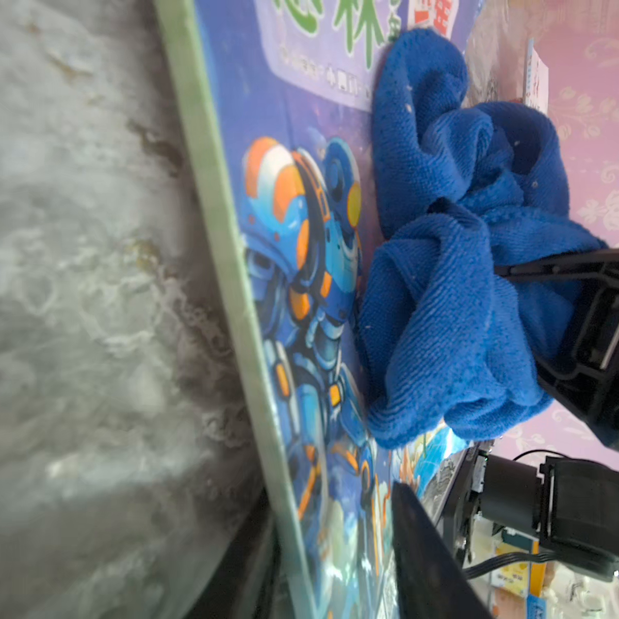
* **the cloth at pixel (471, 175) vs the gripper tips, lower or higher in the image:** Higher
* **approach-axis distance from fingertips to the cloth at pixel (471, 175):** 0.087m
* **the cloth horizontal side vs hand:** Right
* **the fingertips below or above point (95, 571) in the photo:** Above
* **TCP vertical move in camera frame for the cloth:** Up
